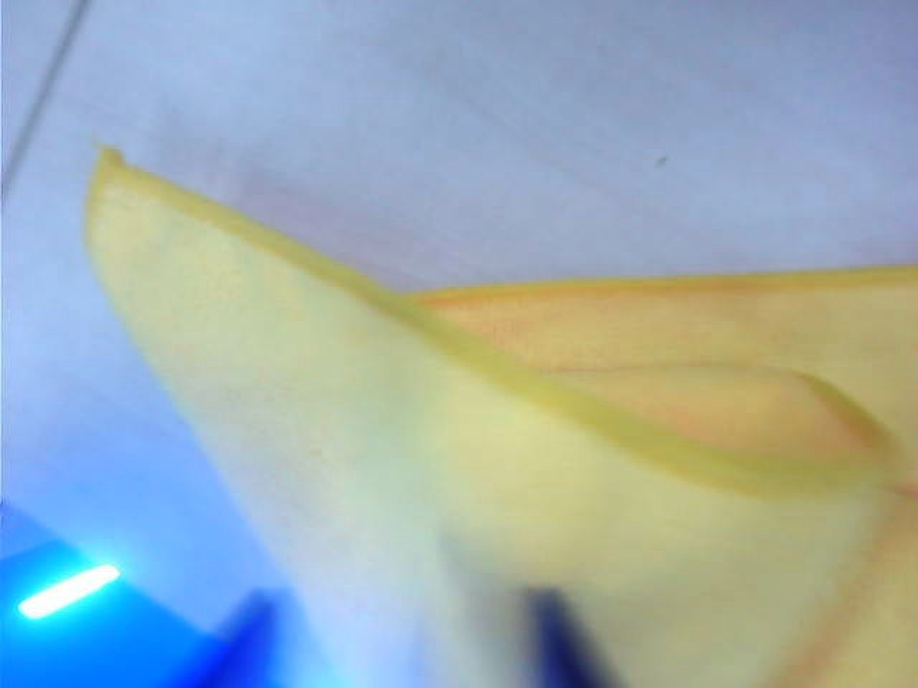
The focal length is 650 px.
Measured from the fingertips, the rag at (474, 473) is 8.5 cm away.
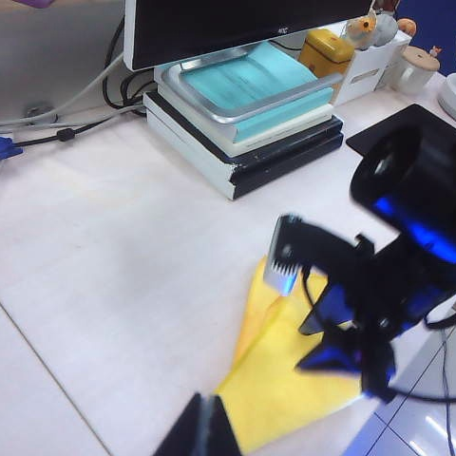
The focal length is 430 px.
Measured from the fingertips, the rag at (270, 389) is 36.0 cm away.
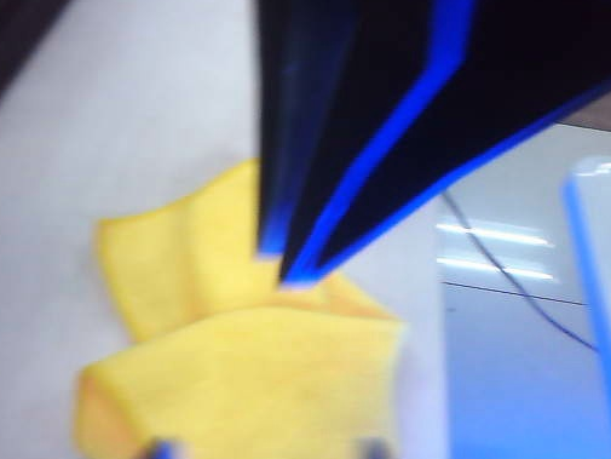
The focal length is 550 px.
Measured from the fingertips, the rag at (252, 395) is 17.3 cm away.
